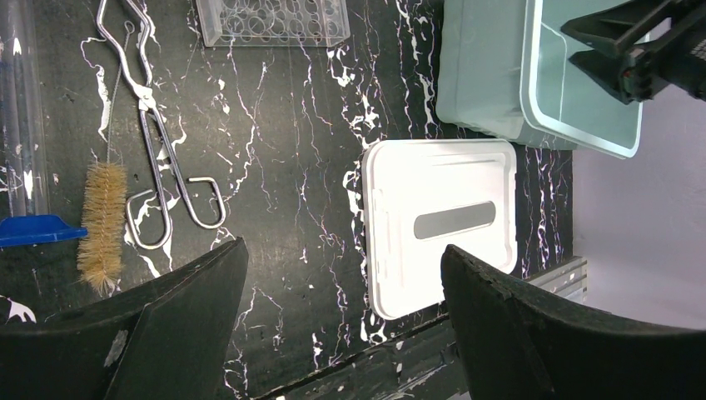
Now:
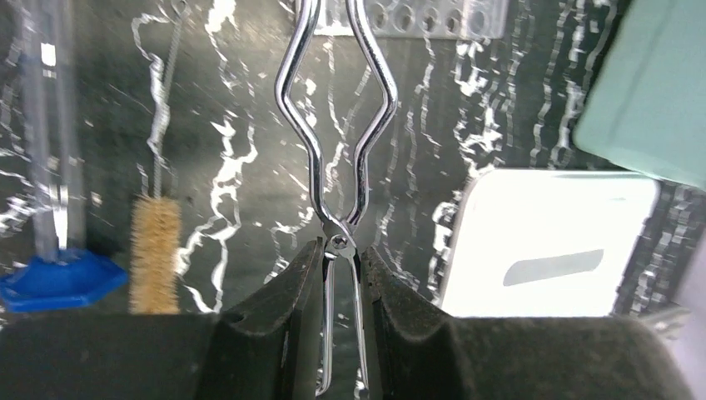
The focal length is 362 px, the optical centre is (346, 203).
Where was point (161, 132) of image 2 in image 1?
[107, 122]
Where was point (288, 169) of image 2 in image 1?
[215, 148]
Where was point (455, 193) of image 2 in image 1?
[356, 163]
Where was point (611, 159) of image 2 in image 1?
[465, 123]
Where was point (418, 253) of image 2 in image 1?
[338, 216]
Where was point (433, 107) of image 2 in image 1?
[319, 96]
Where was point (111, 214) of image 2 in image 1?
[69, 191]
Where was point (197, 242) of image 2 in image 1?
[145, 212]
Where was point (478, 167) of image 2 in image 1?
[367, 140]
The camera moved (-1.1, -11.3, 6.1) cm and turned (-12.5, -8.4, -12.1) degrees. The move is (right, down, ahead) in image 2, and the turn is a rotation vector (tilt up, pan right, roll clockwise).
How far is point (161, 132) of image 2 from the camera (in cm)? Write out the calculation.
Match in image 1: (107, 122)
Lens distortion: small
Corrected for the turn = (107, 122) rotated by (12.5, 8.4, 12.1) degrees = (190, -1)
Disparity in y = -1 - 132 = -133 px
Pixels from centre = -1 - 203 = -204 px
Depth = (focal length * move down - pixels from centre * move ahead) / disparity = (362 * (-11.3) - (-204) * 6.1) / (-133) = (-4090.6 - (-1244.4)) / (-133) = -2846.2 / (-133) = 21.4 cm
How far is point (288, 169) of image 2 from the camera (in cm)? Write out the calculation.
Match in image 1: (215, 148)
Lens distortion: small
Corrected for the turn = (215, 148) rotated by (12.5, 8.4, 12.1) degrees = (289, 45)
Disparity in y = 45 - 169 = -124 px
Pixels from centre = 45 - 203 = -158 px
Depth = (focal length * move down - pixels from centre * move ahead) / disparity = (362 * (-11.3) - (-158) * 6.1) / (-124) = (-4090.6 - (-963.8)) / (-124) = -3126.8 / (-124) = 25.2 cm
